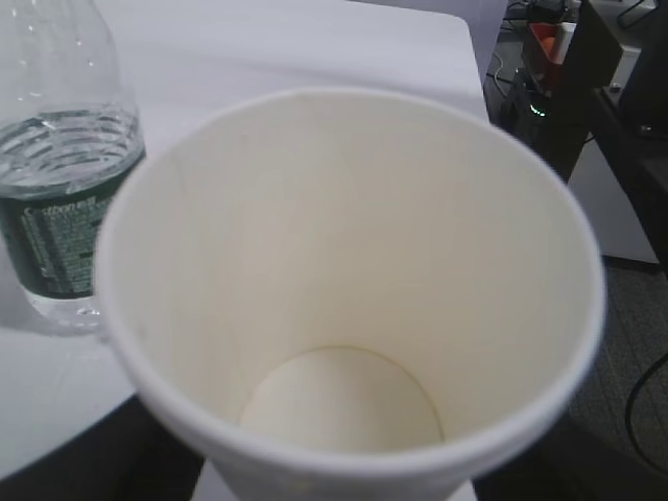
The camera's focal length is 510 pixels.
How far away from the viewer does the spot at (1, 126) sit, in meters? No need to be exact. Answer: The spot at (1, 126) sits about 0.17 m away.
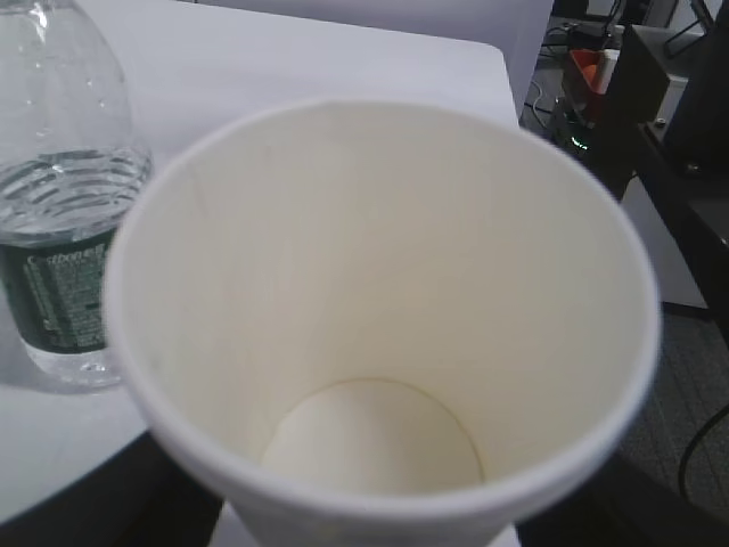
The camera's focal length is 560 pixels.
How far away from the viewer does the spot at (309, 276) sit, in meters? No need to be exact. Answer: The spot at (309, 276) sits about 0.12 m away.
